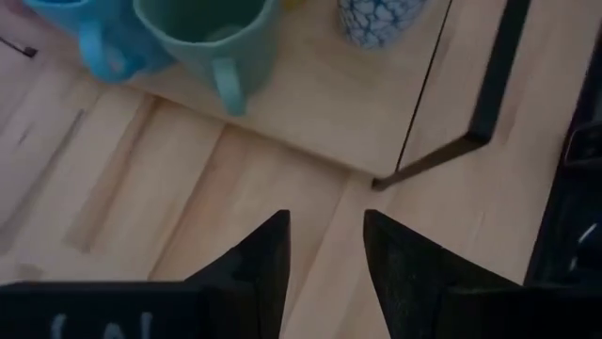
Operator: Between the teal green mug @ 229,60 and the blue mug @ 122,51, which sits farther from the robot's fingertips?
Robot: blue mug
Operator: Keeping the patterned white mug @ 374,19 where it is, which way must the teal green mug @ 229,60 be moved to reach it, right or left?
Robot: right
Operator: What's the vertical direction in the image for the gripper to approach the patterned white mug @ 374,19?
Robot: up
